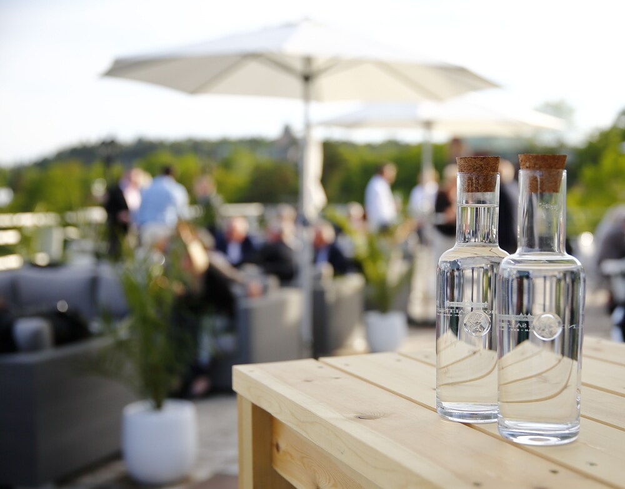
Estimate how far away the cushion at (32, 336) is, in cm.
303.7
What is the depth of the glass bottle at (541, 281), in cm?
82.9
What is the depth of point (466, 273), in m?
0.934
